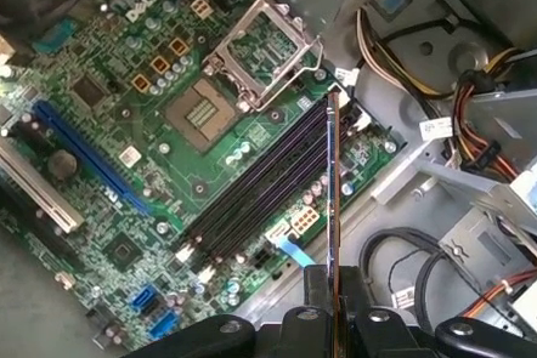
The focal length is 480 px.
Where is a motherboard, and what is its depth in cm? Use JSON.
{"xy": [151, 154], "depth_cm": 34.3}
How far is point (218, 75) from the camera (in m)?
0.341
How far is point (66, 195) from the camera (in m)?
0.342
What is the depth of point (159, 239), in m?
0.345
